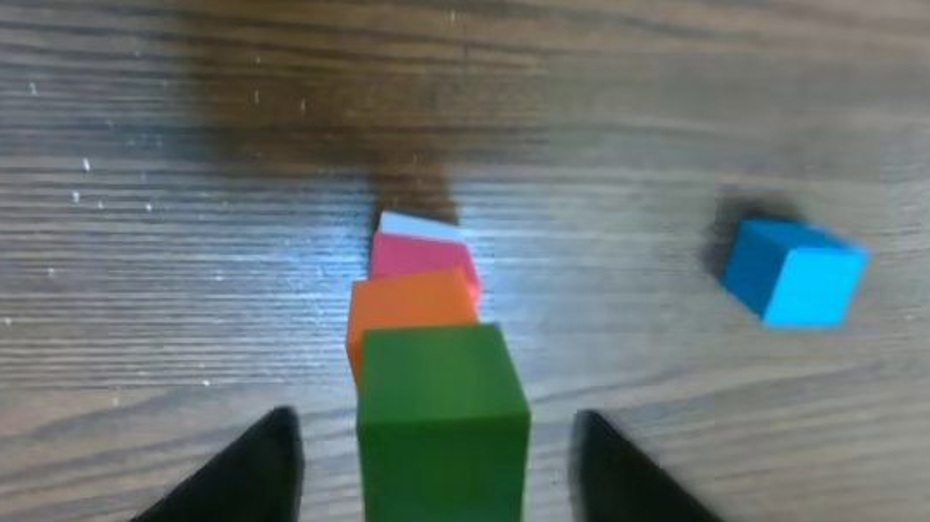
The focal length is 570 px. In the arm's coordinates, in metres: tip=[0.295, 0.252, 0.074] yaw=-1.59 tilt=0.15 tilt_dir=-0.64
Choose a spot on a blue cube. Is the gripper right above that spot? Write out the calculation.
Blue cube: pixel (794, 273)
Spot straight below the gripper: (438, 433)
Gap right in the image ~ 0.113 m
Gap up in the image ~ 0.002 m
Image right, in the arm's axes = (cos(yaw), sin(yaw)) = (cos(-1.59), sin(-1.59)) = (-0.019, -1.000)
Image up, in the arm's axes = (-sin(yaw), cos(yaw)) = (1.000, -0.019)
Move = gap right * image right + gap up * image up = 0.113 * (-0.019, -1.000) + 0.002 * (1.000, -0.019) = (0.000, -0.113) m
Target = tip + move = (0.295, 0.252) + (0.000, -0.113) = (0.295, 0.139) m
Length of the move = sqrt(0.000**2 + (-0.113)**2) = 0.113 m
Lined up (within 0.02 m)? 0.113 >= 0.02, so no
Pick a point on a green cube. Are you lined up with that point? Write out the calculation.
Green cube: pixel (443, 436)
Spot straight below the gripper: (438, 433)
Gap right in the image ~ 0.000 m
Gap up in the image ~ 0.009 m
Image right, in the arm's axes = (cos(yaw), sin(yaw)) = (cos(-1.59), sin(-1.59)) = (-0.019, -1.000)
Image up, in the arm's axes = (-sin(yaw), cos(yaw)) = (1.000, -0.019)
Move = gap right * image right + gap up * image up = 0.000 * (-0.019, -1.000) + 0.009 * (1.000, -0.019) = (0.009, 0.000) m
Target = tip + move = (0.295, 0.252) + (0.009, 0.000) = (0.304, 0.252) m
Length of the move = sqrt(0.009**2 + 0.000**2) = 0.009 m
Lined up (within 0.02 m)? 0.009 < 0.02, so yes
